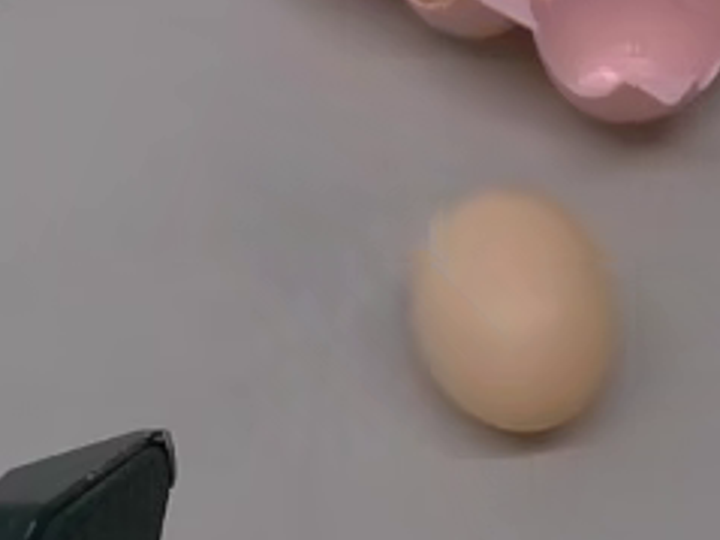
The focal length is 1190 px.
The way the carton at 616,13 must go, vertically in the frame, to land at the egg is down.
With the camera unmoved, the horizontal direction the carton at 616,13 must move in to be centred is left.
